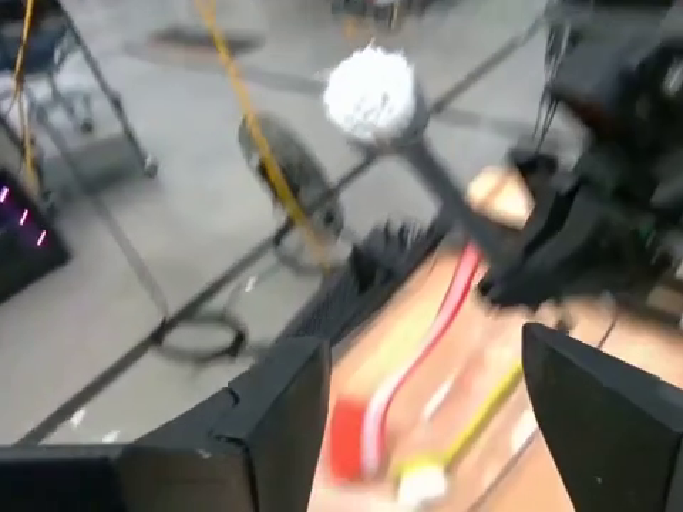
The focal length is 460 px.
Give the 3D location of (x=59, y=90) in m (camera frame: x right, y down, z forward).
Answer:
(-2.002, -1.179, 3.437)

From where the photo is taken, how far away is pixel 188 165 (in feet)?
8.951

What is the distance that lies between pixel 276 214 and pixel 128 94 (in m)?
2.289

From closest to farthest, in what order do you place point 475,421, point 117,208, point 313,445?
point 313,445
point 475,421
point 117,208

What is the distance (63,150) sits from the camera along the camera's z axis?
301.3cm

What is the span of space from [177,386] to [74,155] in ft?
6.585

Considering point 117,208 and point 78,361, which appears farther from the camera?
point 117,208

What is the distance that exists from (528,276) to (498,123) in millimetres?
2464

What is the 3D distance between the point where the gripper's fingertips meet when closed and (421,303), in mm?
421

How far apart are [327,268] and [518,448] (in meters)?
1.498

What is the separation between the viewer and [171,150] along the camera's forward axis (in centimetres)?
292.1

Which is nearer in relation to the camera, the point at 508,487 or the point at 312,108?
the point at 508,487

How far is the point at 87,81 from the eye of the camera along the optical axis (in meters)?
3.654

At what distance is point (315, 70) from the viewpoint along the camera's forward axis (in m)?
3.440

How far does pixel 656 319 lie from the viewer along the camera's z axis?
0.443 m

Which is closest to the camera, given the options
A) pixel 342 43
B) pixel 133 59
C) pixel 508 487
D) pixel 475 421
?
pixel 508 487

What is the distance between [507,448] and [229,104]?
325.4 centimetres

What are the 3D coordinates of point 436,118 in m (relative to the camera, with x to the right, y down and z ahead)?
(0.544, -0.785, 2.608)

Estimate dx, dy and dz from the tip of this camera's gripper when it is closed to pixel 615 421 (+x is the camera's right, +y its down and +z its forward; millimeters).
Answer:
(23, 5, -41)

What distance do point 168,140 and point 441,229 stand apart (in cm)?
283.2

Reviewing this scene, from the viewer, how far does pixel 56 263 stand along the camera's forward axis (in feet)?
7.261

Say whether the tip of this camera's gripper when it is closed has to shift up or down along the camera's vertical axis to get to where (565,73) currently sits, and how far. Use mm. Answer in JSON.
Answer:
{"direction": "up", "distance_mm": 107}

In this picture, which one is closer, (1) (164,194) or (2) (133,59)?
(1) (164,194)

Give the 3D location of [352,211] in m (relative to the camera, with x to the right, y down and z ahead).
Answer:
(0.053, -0.205, 2.122)

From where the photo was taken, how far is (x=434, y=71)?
10.079ft

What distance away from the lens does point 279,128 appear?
1.502 meters

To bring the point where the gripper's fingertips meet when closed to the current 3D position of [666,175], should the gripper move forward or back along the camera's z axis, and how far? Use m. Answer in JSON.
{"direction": "forward", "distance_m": 0.090}
